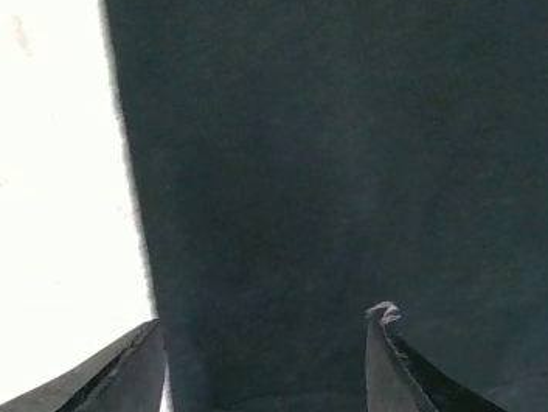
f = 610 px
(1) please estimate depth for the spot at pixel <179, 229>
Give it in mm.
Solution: Measured from the camera, the spot at pixel <179, 229> is 164 mm away.
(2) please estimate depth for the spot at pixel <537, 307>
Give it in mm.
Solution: Measured from the camera, the spot at pixel <537, 307> is 179 mm away.
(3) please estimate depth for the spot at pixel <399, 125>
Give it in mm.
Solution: Measured from the camera, the spot at pixel <399, 125> is 151 mm away.
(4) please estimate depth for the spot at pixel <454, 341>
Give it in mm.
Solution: Measured from the camera, the spot at pixel <454, 341> is 185 mm away.
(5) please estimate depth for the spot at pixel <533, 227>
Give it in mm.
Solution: Measured from the camera, the spot at pixel <533, 227> is 166 mm away.
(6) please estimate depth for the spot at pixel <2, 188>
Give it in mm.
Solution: Measured from the camera, the spot at pixel <2, 188> is 159 mm away.
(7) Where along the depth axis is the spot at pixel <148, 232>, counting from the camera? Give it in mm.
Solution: The camera sees the spot at pixel <148, 232> at a depth of 164 mm.
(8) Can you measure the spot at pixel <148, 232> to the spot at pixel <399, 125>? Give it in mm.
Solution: Measured point to point, the spot at pixel <148, 232> and the spot at pixel <399, 125> are 71 mm apart.
